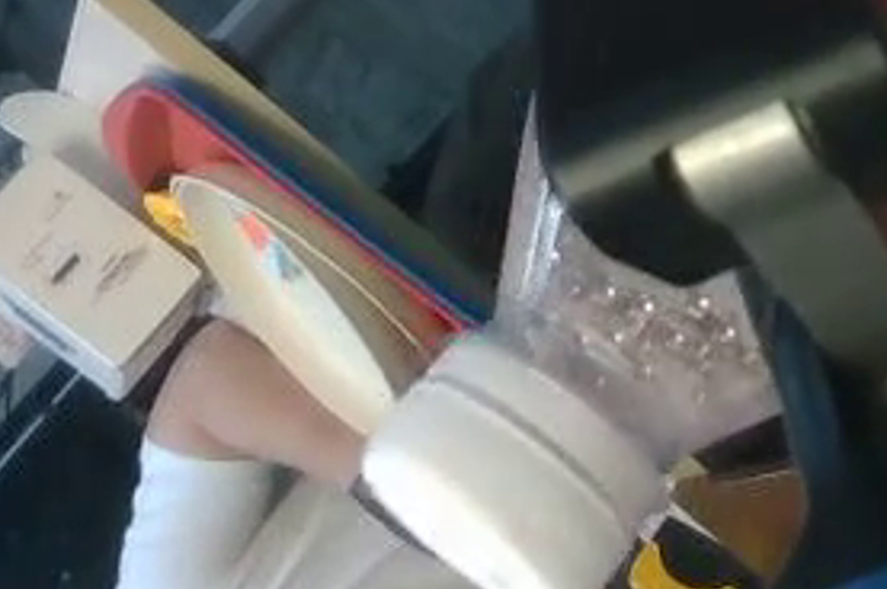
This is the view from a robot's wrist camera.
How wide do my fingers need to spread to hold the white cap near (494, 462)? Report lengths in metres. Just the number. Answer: 0.031
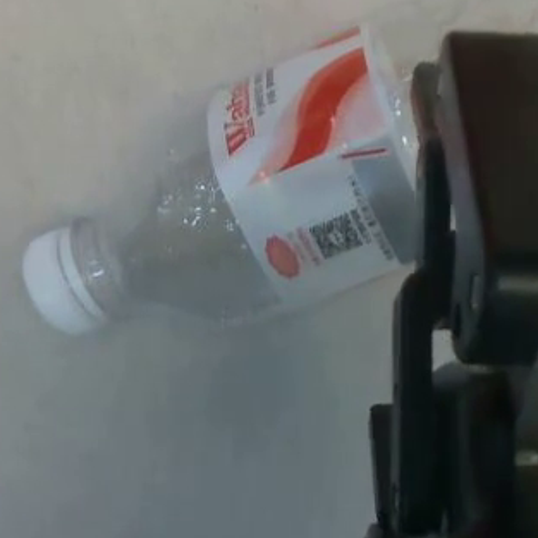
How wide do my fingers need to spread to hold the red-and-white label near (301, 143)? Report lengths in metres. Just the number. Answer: 0.045
